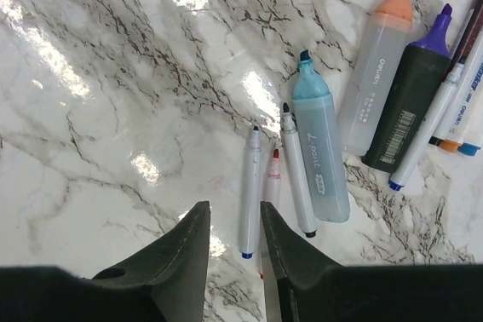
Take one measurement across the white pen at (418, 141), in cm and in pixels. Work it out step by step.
Real size ≈ 8.8 cm
Edge pixels: (393, 189), (464, 57)
Size in the image = √((464 − 393)² + (189 − 57)²) = 150 px
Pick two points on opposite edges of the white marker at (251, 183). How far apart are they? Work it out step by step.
Real size ≈ 8.4 cm
Edge pixels: (248, 258), (254, 126)
Size in the image = √((254 − 248)² + (258 − 126)²) = 132 px
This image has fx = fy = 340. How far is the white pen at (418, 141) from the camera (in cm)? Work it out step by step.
Distance = focal length × real size / size in the image = 340 × 8.8 / 150 = 19.9 cm
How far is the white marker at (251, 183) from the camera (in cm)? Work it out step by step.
Distance = focal length × real size / size in the image = 340 × 8.4 / 132 = 21.6 cm
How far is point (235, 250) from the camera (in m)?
0.222
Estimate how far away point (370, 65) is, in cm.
18.5
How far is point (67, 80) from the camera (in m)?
0.179
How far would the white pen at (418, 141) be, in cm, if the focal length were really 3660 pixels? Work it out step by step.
Distance = focal length × real size / size in the image = 3660 × 8.8 / 150 = 214.7 cm
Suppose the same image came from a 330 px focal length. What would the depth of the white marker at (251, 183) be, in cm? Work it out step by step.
Distance = focal length × real size / size in the image = 330 × 8.4 / 132 = 21.0 cm
